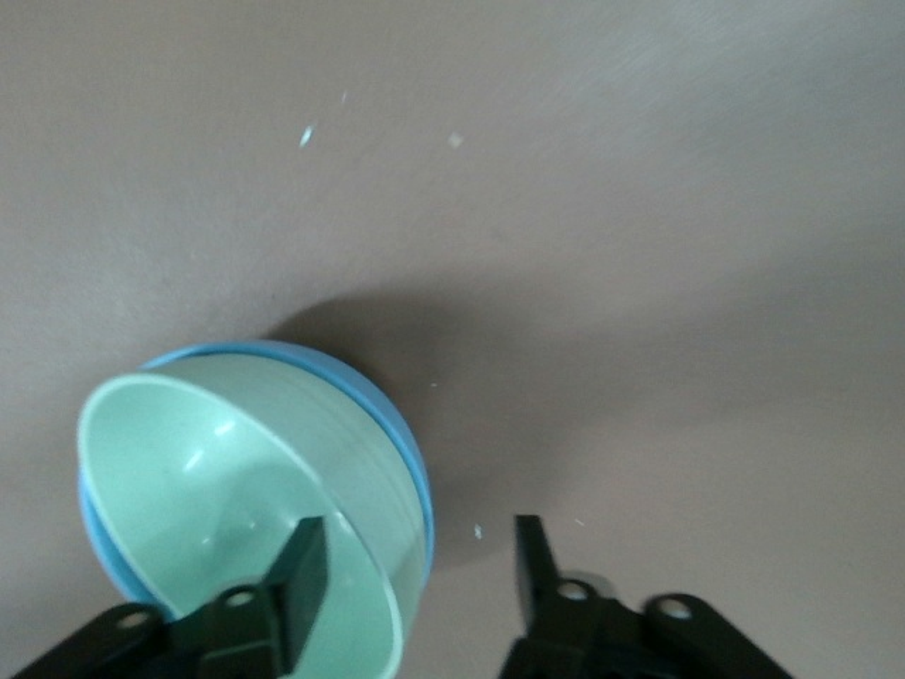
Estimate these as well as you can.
The gap from the gripper tips to the blue bowl located at (318, 364) is around 6.7 centimeters.
Straight-line range from the fingertips to the green bowl located at (208, 453): 10.8 centimeters.
